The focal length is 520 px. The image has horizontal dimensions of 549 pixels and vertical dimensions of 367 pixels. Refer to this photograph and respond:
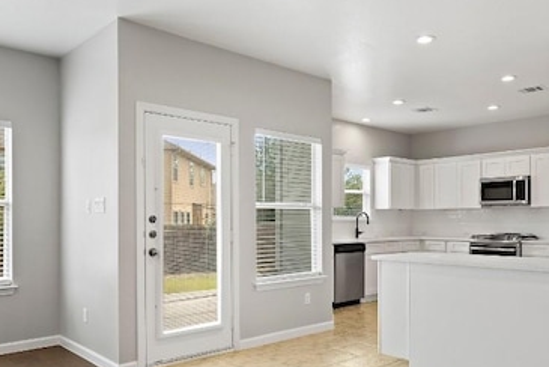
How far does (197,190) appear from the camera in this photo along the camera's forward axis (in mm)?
4534

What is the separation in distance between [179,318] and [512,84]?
4.27m

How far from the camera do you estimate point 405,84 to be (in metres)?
5.70

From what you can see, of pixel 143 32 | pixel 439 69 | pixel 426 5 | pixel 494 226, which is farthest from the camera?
pixel 494 226

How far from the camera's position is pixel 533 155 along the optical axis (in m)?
6.77

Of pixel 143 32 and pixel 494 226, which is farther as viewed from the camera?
pixel 494 226

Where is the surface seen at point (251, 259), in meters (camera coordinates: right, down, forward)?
(-0.20, 0.71, 4.81)

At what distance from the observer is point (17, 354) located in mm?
4780

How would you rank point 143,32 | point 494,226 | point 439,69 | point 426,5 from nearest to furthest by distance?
point 426,5, point 143,32, point 439,69, point 494,226

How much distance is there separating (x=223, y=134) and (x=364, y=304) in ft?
12.0

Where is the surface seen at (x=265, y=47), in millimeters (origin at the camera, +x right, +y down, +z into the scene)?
(-61, -1178, 4652)

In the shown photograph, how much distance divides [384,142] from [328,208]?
10.8 feet

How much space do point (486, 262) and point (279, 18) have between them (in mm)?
2334

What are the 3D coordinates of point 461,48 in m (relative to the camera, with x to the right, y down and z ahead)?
(1.65, -1.19, 4.50)

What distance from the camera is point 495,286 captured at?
315 cm

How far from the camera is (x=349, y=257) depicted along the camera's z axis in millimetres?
7023

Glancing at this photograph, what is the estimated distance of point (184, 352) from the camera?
434cm

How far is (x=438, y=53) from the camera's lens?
4649 millimetres

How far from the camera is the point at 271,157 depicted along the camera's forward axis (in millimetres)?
5081

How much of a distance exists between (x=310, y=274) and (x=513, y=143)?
13.7 feet

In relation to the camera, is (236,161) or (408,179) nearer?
(236,161)

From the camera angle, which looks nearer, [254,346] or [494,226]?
[254,346]

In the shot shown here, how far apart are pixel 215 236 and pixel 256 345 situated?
110 centimetres
